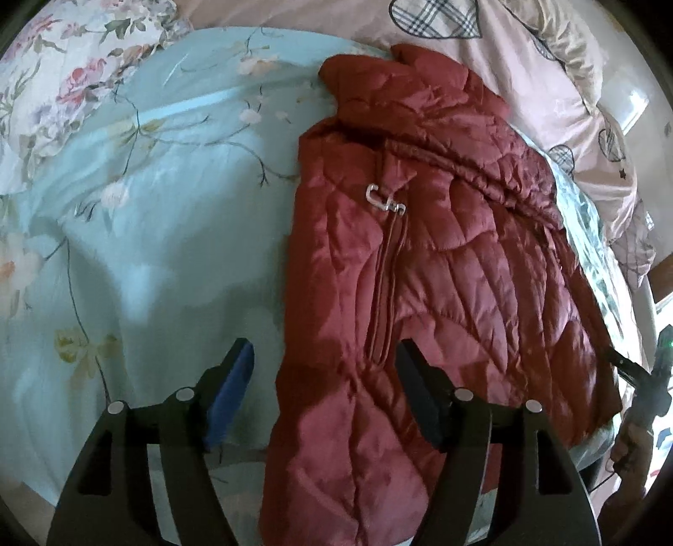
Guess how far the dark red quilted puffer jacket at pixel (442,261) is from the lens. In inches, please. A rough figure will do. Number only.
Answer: 8
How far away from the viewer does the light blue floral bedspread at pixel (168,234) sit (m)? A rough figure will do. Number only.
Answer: 0.17
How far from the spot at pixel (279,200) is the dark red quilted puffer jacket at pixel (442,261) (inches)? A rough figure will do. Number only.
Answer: 6
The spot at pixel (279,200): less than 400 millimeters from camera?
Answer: Yep
